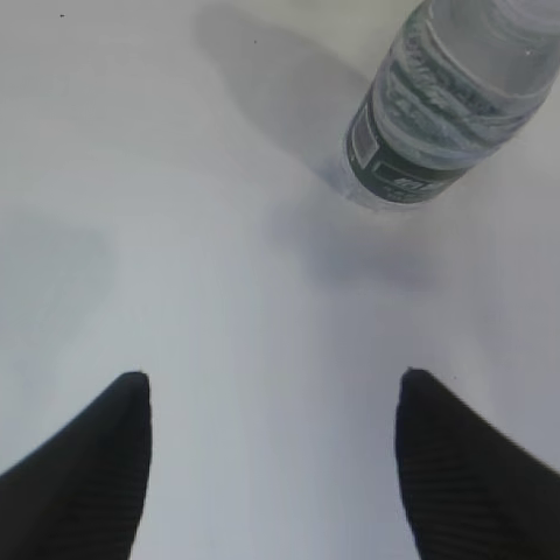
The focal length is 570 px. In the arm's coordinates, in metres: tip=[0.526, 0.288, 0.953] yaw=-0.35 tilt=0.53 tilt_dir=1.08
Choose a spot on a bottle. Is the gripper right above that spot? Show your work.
Bottle: pixel (469, 69)
Going straight down, the gripper lands at: (242, 378)
Error right in the picture ≈ 0.065 m
Error up in the picture ≈ 0.100 m
Picture right, in the arm's axes = (cos(yaw), sin(yaw)) = (cos(-0.35), sin(-0.35)) = (0.939, -0.343)
Picture up, in the arm's axes = (-sin(yaw), cos(yaw)) = (0.343, 0.939)
Move = error right · picture right + error up · picture up = 0.065 · (0.939, -0.343) + 0.100 · (0.343, 0.939) = (0.095, 0.072) m
Target = tip + move = (0.526, 0.288) + (0.095, 0.072) = (0.621, 0.360) m
Length of the move = √(0.095² + 0.072²) = 0.119 m
Lined up (within 0.02 m)? 0.119 ≥ 0.02, so no
